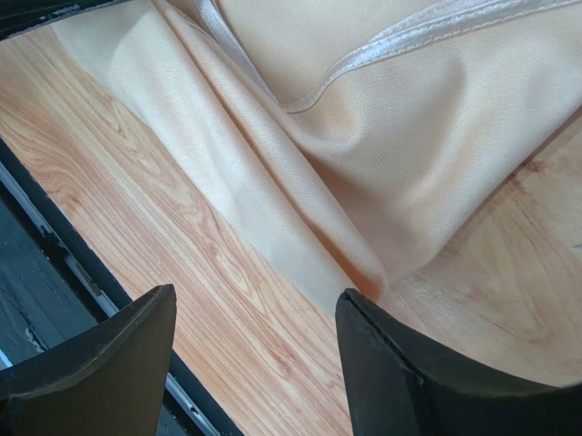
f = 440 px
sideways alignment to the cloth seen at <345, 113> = 3.7 centimetres to the right
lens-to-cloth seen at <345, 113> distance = 18.1 centimetres
